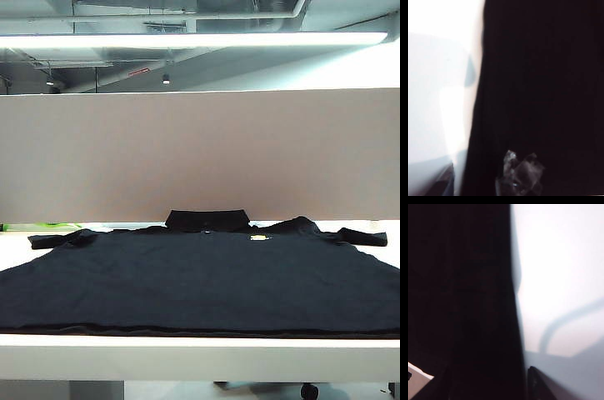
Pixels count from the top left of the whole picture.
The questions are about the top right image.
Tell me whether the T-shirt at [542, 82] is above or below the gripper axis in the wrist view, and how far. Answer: 2.6 centimetres up
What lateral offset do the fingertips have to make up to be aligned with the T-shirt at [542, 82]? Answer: 4.4 centimetres to the right
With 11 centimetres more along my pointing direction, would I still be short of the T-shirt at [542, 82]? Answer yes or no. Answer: no
